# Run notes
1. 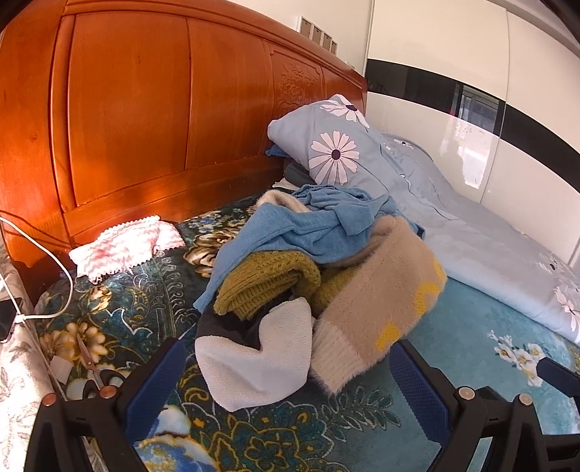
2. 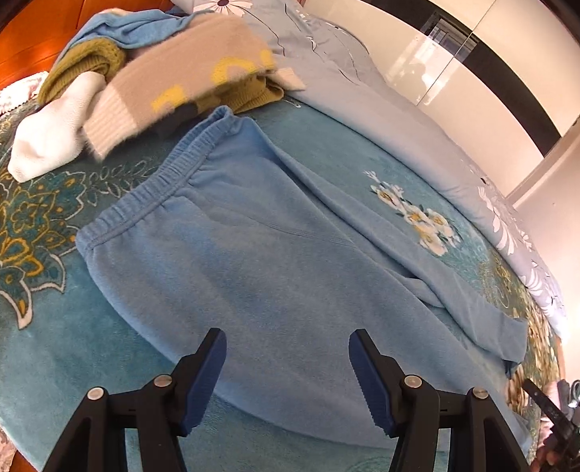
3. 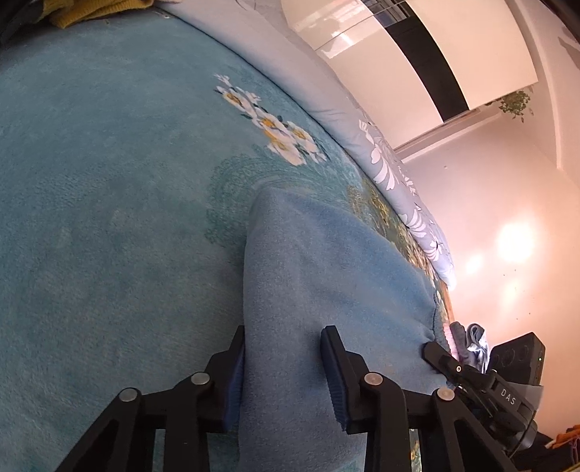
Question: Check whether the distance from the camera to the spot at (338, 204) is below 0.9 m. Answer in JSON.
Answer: {"result": true}

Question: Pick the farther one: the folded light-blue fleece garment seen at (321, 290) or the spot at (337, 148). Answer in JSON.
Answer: {"result": "spot at (337, 148)"}

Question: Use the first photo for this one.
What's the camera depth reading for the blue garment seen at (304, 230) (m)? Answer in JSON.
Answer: {"result_m": 0.284}

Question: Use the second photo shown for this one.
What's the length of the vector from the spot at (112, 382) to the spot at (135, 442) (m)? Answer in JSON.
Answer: {"result_m": 0.041}

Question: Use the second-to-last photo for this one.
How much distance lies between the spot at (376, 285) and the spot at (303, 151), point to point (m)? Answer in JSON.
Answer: {"result_m": 0.223}

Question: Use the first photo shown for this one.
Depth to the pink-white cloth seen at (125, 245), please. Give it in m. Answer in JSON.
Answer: {"result_m": 0.362}

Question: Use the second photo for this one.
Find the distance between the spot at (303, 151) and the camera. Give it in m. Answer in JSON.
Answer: {"result_m": 0.353}

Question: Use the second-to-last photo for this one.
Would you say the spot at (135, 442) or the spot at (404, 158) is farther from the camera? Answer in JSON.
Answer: {"result": "spot at (404, 158)"}

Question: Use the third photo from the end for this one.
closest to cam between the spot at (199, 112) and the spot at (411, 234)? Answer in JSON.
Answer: {"result": "spot at (411, 234)"}

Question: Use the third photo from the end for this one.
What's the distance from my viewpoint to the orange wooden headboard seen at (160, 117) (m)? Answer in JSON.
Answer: {"result_m": 0.400}

